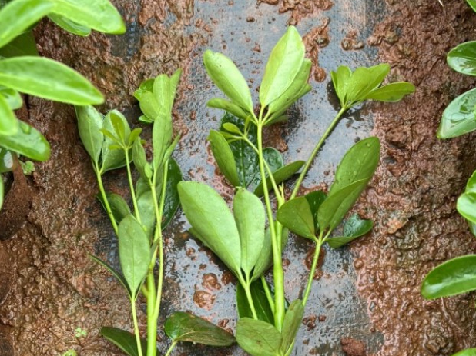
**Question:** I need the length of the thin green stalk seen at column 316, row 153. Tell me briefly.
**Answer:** Somewhere around 8.1 cm.

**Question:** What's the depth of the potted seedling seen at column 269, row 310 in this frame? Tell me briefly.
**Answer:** Roughly 88.0 cm from the viewpoint.

